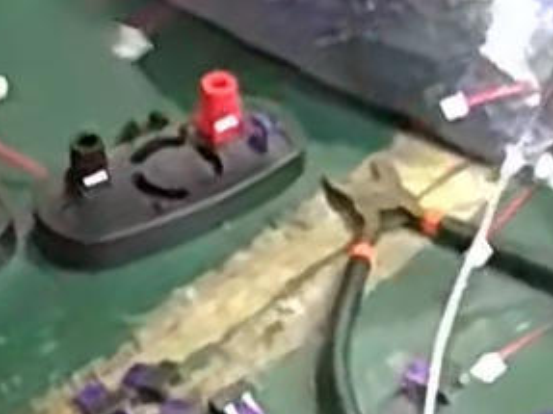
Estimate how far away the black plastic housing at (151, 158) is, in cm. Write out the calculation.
Edge pixels: (33, 241), (286, 120)
Real size ≈ 11.0 cm
Size in pixels = √((286 - 33)² + (241 - 120)²) = 280 px
Focal length ≈ 1400 px
Depth = focal length × real size / size in pixels = 1400 × 11.0 / 280 = 55.0 cm
